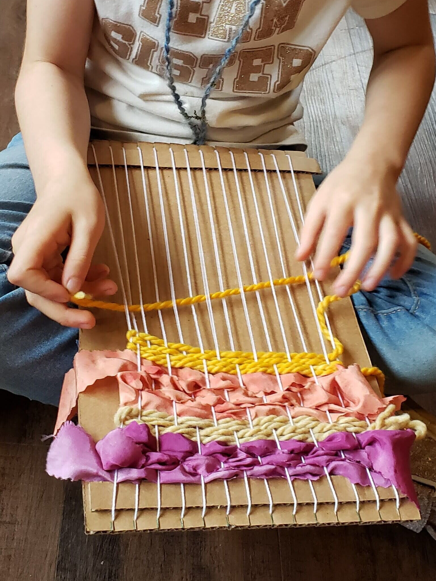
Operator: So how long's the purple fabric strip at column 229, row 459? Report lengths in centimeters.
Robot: 27.3
